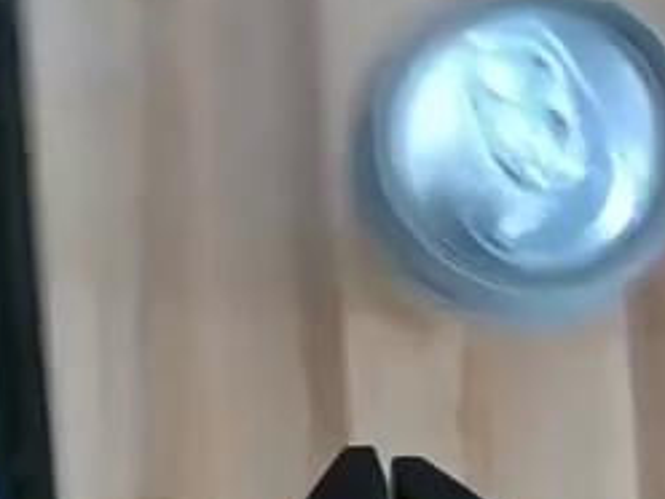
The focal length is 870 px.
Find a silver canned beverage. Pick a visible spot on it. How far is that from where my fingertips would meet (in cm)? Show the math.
Where the fingertips would meet: pixel (405, 482), depth ≈ 10.9 cm
Silver canned beverage: pixel (529, 124), depth ≈ 15.3 cm
Ahead = object depth − fingertip depth = 15.3 − 10.9 = 4.4 cm
Right of the fingertips ≈ 2.6 cm
Down from the fingertips ≈ -5.6 cm
Straight-line distance = √(ahead² + right² + down²) = √(4.4² + 2.6² + (-5.6)²) = 7.6 cm
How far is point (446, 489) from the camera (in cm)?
9.3
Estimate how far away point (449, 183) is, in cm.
15.5
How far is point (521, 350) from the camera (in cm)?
27.0
